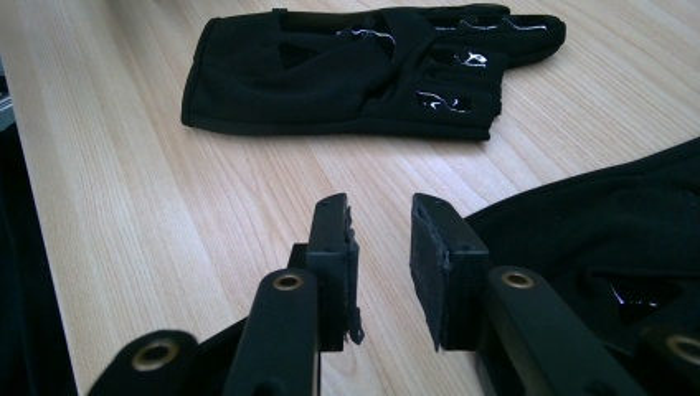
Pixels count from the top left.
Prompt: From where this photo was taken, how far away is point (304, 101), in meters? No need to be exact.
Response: The camera sees point (304, 101) at a depth of 0.20 meters.

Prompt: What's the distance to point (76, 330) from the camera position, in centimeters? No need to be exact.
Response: Measured from the camera, point (76, 330) is 18 centimeters away.

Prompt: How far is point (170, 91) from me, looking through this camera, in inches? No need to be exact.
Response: The z-distance from the camera to point (170, 91) is 9 inches.

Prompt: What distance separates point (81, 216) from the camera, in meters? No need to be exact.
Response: Along the camera's viewing axis, point (81, 216) is 0.21 meters out.

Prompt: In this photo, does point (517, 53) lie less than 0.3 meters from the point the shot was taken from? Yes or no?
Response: yes

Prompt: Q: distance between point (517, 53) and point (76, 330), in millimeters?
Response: The actual distance between point (517, 53) and point (76, 330) is close to 279 millimeters.

